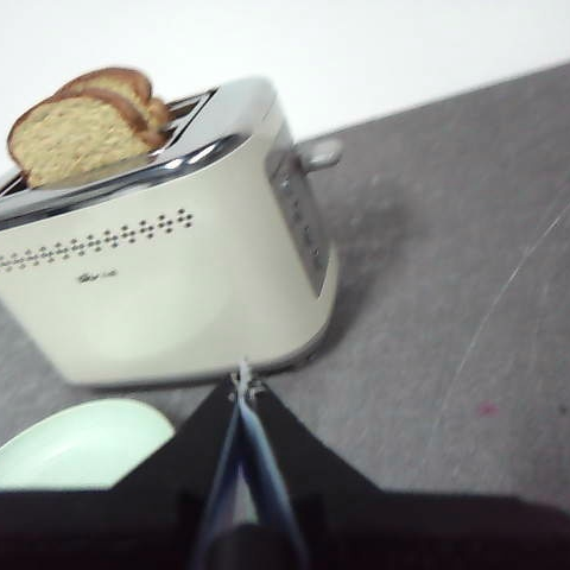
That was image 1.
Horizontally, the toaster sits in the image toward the left.
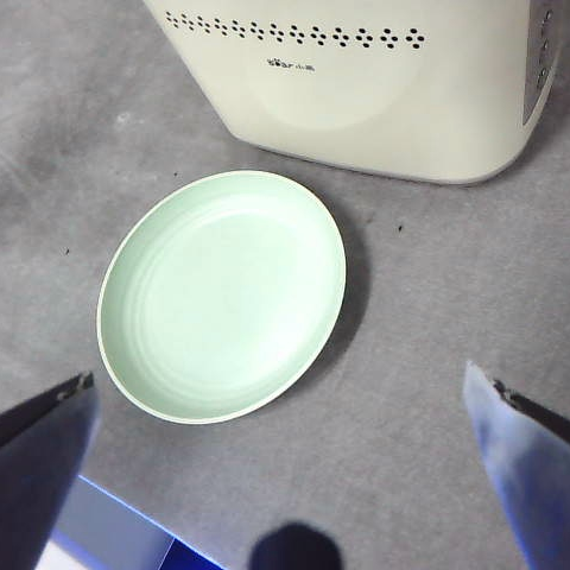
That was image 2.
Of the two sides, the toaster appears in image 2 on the right.
